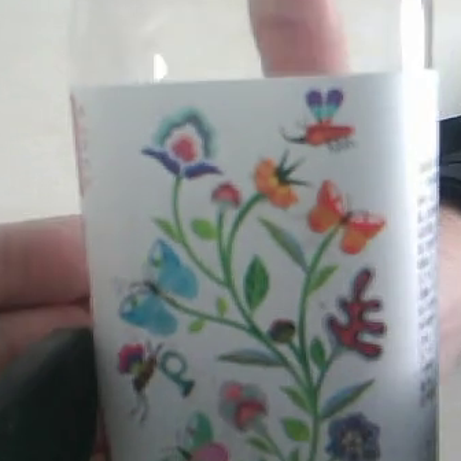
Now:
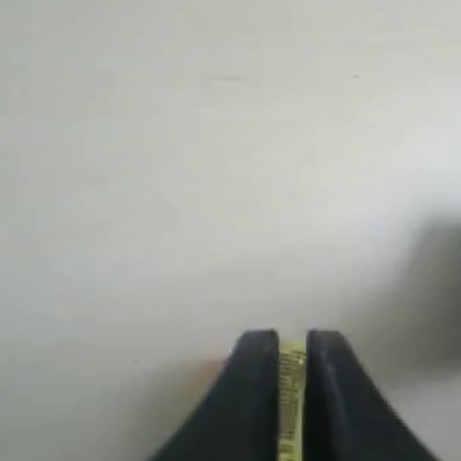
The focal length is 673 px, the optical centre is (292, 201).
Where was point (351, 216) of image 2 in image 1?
hidden
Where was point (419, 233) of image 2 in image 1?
hidden
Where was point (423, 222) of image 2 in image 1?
hidden
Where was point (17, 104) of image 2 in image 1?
out of view
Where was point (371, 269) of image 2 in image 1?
hidden
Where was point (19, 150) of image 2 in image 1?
out of view
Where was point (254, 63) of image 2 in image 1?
out of view
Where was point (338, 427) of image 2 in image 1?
on the gripper
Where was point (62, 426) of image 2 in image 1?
out of view
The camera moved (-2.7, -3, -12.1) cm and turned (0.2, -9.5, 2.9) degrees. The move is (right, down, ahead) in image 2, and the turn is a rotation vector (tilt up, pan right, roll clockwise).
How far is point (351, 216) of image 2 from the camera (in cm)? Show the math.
In image 1: hidden, so can't triangulate
Estimated depth ≈ 48.2 cm
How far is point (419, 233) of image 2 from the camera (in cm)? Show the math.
In image 1: hidden, so can't triangulate
Estimated depth ≈ 50.8 cm
